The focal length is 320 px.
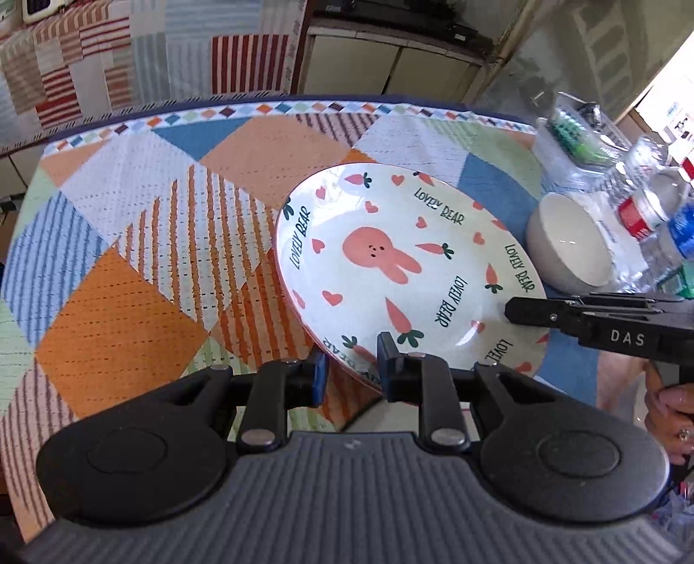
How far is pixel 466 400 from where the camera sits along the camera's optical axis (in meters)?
0.09

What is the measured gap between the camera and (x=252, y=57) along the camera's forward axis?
33.74 inches

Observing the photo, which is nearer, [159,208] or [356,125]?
[159,208]

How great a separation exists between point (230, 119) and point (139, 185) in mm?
130

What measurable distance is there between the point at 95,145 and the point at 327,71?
3.084ft

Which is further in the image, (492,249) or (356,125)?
(356,125)

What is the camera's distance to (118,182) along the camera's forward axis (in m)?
0.25

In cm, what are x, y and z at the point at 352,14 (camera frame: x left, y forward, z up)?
(-0.7, 85.2, 86.6)

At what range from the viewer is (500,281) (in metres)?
0.22

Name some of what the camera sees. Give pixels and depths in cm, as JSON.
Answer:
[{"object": "plate", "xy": [390, 260], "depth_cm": 21.7}, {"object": "patchwork-clothed table", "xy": [130, 269], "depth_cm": 22.0}]

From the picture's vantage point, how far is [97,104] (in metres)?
0.74

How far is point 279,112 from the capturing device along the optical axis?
0.35 metres

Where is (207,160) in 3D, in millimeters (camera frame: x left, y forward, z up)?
(143, 290, 109)

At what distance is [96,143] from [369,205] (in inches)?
12.91

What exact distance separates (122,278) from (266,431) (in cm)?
22.6

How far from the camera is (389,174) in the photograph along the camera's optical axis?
9.56 inches

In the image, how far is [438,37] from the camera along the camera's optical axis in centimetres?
97.9

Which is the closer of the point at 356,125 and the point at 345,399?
the point at 345,399
